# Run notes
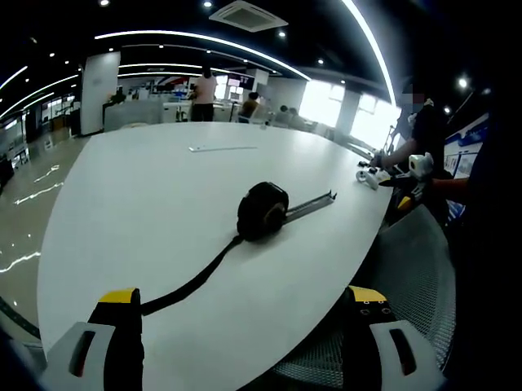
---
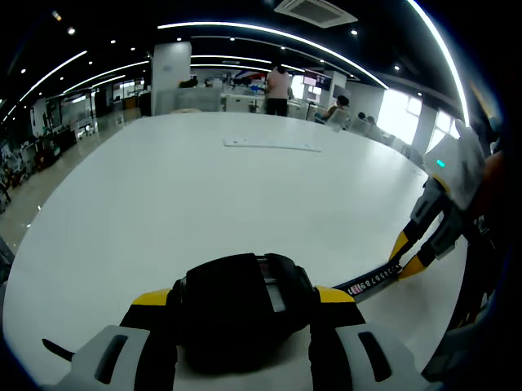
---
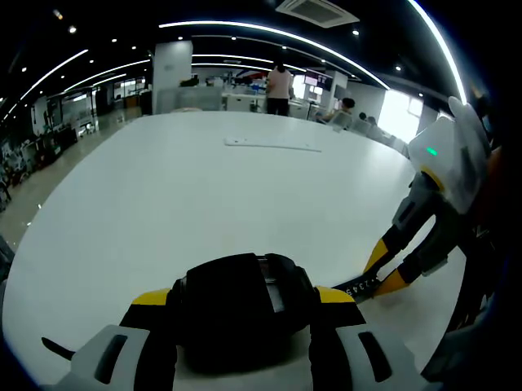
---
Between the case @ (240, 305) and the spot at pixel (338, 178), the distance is 0.38m.
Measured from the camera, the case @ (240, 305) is 0.07m away.
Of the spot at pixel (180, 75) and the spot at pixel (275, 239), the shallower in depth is the spot at pixel (275, 239).
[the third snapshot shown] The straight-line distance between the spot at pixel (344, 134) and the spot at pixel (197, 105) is 0.96m.
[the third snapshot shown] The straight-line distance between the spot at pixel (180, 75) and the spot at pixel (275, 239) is 5.80m.
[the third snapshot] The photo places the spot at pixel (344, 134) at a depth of 0.92m.
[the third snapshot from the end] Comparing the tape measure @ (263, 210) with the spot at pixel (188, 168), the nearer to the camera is the tape measure @ (263, 210).
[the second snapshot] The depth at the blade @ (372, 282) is 0.14m.
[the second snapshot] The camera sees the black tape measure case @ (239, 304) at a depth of 0.06m.
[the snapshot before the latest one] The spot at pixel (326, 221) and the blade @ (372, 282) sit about 0.12m from each other.
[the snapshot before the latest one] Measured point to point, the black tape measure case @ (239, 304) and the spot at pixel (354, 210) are 0.28m apart.
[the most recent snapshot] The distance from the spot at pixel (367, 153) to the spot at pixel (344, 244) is 0.69m.
